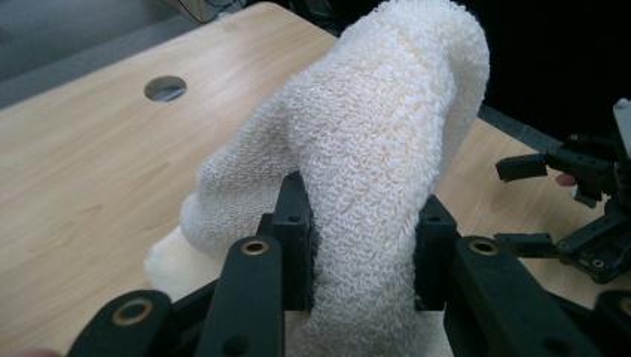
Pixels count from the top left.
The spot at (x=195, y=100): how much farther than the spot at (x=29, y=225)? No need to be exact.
11 centimeters.
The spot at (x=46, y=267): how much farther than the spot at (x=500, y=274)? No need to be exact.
20 centimeters.
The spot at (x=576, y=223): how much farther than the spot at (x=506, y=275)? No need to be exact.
26 centimeters.
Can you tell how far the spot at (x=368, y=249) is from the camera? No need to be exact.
8 centimeters.
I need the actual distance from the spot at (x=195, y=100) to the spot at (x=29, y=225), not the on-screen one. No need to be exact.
20 centimeters.
